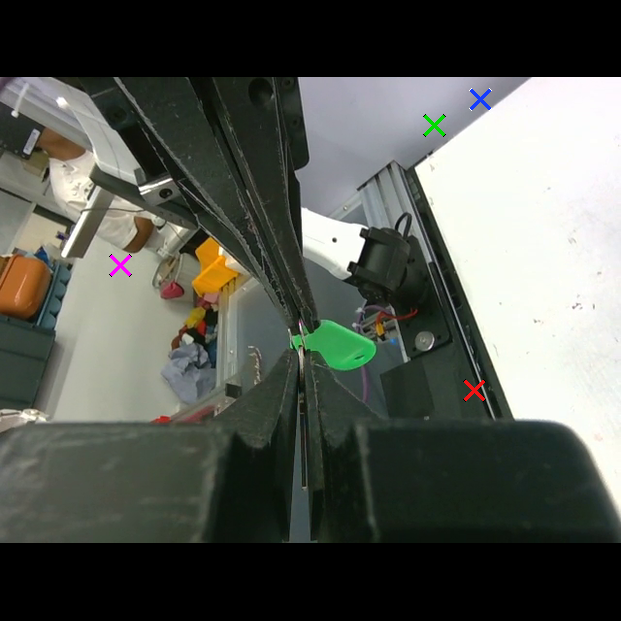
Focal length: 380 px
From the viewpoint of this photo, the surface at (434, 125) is 67.0 cm away.
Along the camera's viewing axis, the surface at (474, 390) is 47.4 cm out.
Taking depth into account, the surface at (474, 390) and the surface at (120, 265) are 279.7 cm apart.
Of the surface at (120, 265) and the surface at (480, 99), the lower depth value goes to the surface at (480, 99).
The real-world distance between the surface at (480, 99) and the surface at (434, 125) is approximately 8.1 cm.
